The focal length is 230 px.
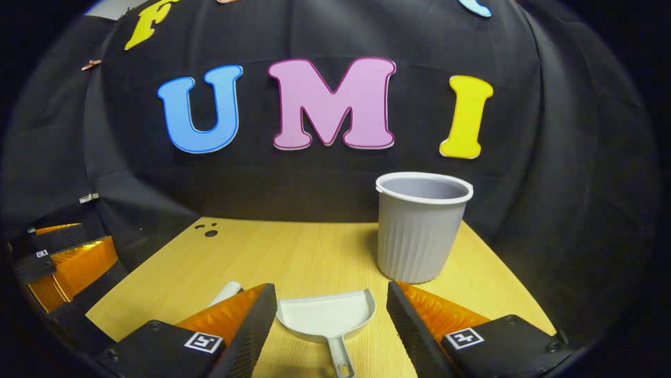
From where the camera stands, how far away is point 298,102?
517 millimetres

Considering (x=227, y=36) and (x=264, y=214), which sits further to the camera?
(x=264, y=214)

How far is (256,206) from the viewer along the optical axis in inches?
26.55

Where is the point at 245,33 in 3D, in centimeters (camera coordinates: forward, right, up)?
(41.4, -23.1, 46.5)

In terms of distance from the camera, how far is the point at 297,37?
0.428 m

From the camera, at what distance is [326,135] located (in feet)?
1.836

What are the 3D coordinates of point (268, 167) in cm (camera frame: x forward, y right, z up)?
(61.5, -19.0, 6.9)

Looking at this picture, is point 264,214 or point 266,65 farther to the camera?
point 264,214

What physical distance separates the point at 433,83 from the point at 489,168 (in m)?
0.348

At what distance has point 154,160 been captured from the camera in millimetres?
590

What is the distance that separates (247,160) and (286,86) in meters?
0.261

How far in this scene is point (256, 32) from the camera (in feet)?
1.361

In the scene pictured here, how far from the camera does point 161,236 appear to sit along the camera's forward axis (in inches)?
28.19

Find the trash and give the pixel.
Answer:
[210,232]

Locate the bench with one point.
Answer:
[299,249]

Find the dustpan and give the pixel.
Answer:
[327, 318]

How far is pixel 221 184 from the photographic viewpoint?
63.9 centimetres

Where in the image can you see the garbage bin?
[421,225]

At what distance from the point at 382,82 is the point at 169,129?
2.124 feet

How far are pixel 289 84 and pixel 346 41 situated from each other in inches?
7.57
